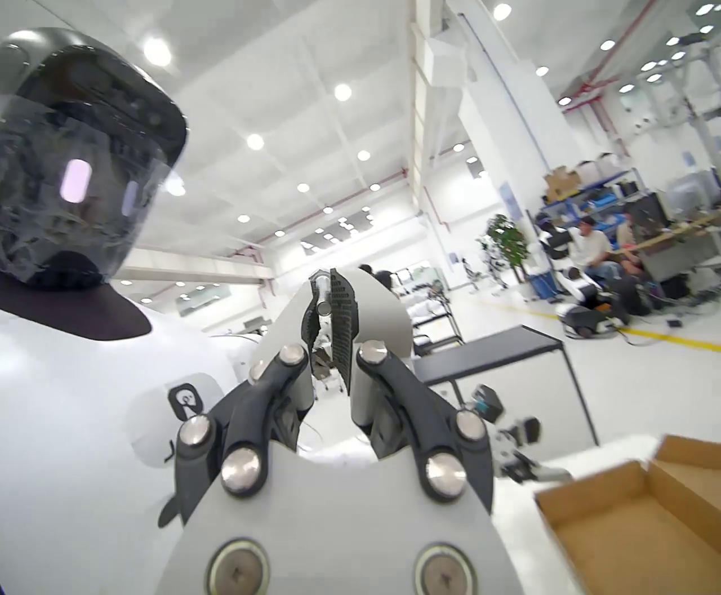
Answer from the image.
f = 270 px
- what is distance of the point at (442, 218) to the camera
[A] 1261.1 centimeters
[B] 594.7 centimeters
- B
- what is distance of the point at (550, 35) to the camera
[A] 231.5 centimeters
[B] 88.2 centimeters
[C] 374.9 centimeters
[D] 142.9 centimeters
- C
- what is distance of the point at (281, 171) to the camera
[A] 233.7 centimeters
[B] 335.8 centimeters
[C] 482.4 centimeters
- C
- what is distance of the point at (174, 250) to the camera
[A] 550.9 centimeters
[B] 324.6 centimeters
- A
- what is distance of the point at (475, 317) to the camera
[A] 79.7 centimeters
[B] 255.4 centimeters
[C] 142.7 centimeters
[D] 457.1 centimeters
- D
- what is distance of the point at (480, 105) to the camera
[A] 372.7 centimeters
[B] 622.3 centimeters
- A
